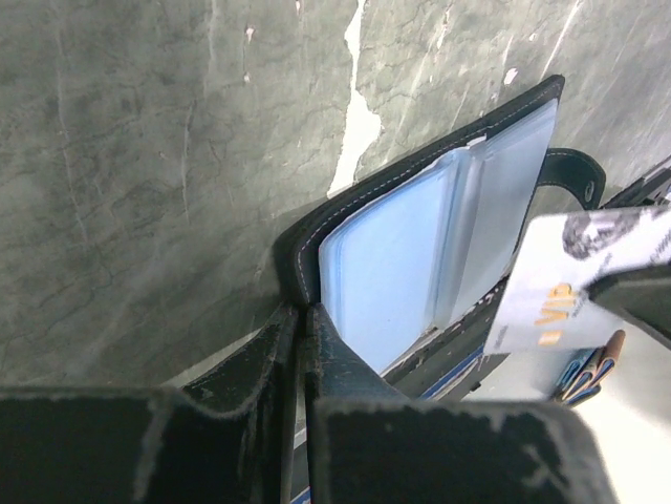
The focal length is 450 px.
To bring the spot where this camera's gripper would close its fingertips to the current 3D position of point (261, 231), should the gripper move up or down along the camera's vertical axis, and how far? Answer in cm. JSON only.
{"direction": "up", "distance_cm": 2.4}

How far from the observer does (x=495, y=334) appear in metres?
0.191

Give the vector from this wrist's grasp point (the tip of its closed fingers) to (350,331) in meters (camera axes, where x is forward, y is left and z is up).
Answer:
(0.026, -0.016, -0.012)

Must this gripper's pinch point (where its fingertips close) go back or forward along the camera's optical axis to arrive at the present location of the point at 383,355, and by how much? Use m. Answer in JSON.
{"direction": "forward", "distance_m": 0.060}

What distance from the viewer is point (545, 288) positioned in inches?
6.62

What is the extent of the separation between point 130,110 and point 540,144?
182 millimetres

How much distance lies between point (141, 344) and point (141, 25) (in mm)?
77

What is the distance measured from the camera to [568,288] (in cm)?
16.9

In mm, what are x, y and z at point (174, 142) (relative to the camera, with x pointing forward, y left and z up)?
(96, 35, 23)

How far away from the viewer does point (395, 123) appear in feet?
0.470

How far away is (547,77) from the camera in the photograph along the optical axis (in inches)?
7.78

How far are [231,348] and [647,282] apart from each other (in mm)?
143

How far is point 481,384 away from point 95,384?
0.336 metres

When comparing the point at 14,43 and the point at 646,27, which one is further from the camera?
the point at 646,27

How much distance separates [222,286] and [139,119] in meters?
0.053

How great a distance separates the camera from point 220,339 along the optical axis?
0.452 ft

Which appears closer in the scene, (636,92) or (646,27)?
(646,27)

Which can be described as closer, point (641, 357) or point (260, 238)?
point (260, 238)

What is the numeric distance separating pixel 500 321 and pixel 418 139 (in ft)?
0.269

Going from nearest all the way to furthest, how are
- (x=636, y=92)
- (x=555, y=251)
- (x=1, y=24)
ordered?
(x=1, y=24), (x=555, y=251), (x=636, y=92)

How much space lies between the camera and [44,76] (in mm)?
74

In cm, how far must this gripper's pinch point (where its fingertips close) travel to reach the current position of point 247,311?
1.9

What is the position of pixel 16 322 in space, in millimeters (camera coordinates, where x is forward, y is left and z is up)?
(92, 67, -15)

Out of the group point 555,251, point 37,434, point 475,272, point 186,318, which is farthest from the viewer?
point 475,272

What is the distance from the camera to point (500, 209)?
0.702ft

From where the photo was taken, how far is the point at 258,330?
0.148m

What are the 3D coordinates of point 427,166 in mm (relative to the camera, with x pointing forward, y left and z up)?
(162, -32, 30)
